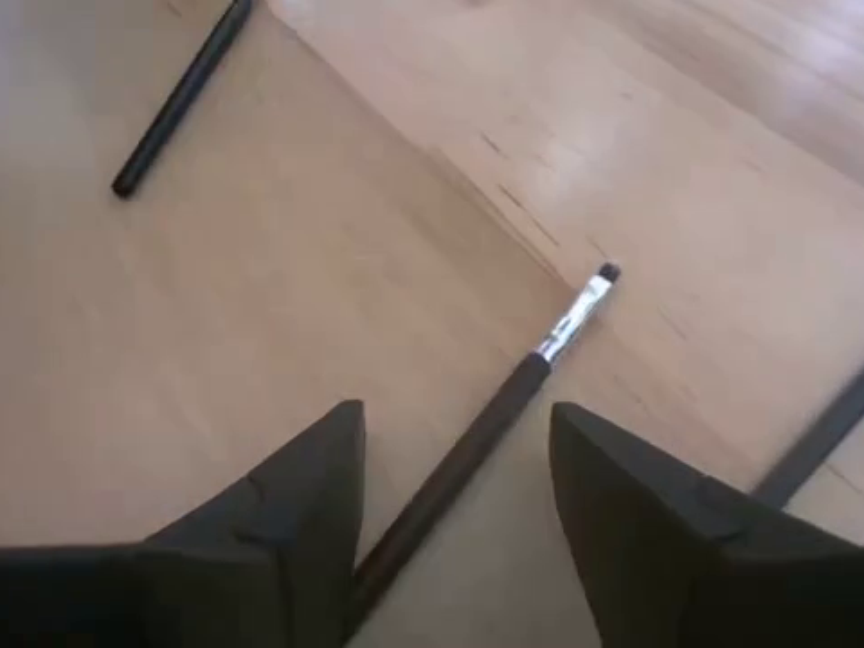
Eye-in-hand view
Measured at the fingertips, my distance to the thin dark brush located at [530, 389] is 0.020 m.
